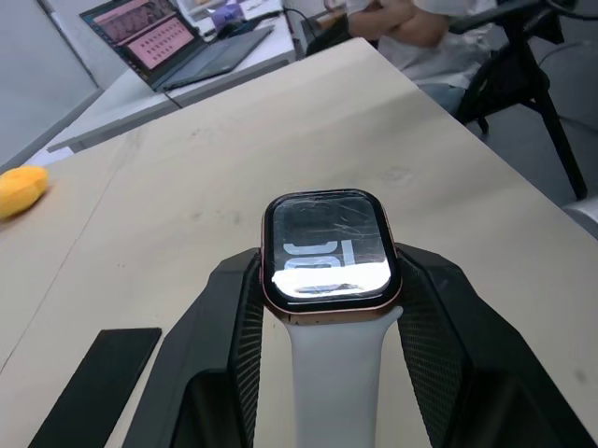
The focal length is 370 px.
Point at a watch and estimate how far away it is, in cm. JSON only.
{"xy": [331, 279], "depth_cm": 8.3}
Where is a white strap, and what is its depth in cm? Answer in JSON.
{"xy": [337, 357], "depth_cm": 8.5}
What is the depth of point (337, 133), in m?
0.39
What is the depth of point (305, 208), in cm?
10.1
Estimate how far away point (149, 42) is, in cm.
95.8
